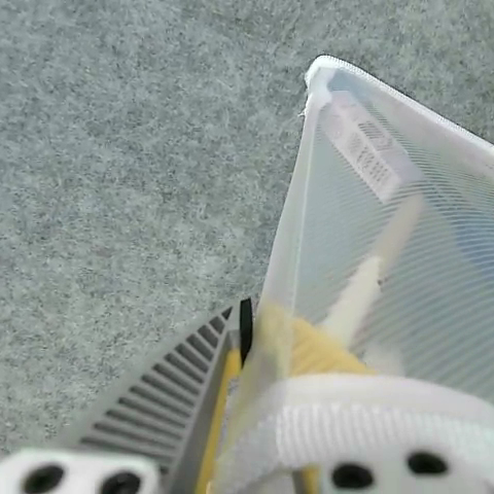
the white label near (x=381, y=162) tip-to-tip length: 4.1cm
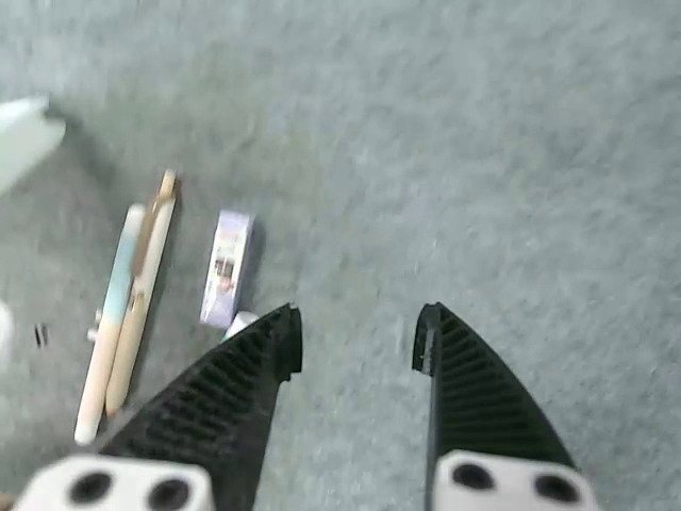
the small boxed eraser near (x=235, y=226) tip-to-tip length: 6.0cm
